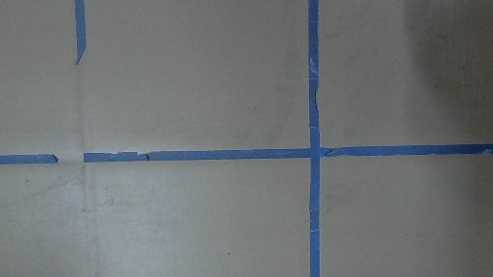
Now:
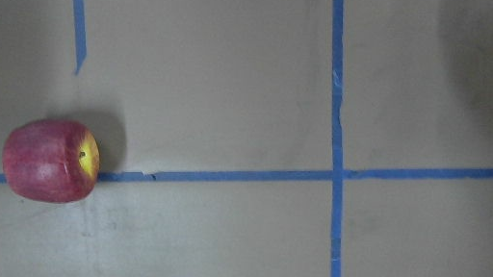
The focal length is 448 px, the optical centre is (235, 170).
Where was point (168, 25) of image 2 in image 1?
[159, 17]
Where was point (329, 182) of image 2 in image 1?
[308, 159]
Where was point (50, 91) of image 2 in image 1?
[52, 79]
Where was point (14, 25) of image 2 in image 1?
[20, 19]
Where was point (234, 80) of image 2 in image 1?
[220, 67]
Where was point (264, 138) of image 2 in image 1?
[248, 120]
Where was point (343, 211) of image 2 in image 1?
[320, 186]
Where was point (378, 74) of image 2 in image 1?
[350, 60]
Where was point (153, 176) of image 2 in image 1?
[147, 156]
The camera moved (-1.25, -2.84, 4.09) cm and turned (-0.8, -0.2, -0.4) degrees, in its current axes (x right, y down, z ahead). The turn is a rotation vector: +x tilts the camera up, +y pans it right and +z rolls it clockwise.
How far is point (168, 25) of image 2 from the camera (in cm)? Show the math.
Same point in image 1: (159, 17)
Lens distortion: small
Without the rotation = (159, 17) rotated by (0.8, 0.2, 0.4) degrees = (161, 10)
Shift in y = 10 − 25 = -15 px
Pixels from centre = 10 − 170 = -160 px
Depth = (focal length × move down − pixels from centre × move ahead) ÷ shift = (448 × (-2.84) − (-160) × 4.09) ÷ (-15) = (-1272.32 − (-654.4)) ÷ (-15) = -617.92 ÷ (-15) = 41.2 cm
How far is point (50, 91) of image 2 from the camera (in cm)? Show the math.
Same point in image 1: (52, 79)
Lens distortion: small
Without the rotation = (52, 79) rotated by (0.8, 0.2, 0.4) degrees = (54, 71)
Shift in y = 71 − 91 = -20 px
Pixels from centre = 71 − 170 = -99 px
Depth = (focal length × move down − pixels from centre × move ahead) ÷ shift = (448 × (-2.84) − (-99) × 4.09) ÷ (-20) = (-1272.32 − (-404.91)) ÷ (-20) = -867.41 ÷ (-20) = 43.4 cm
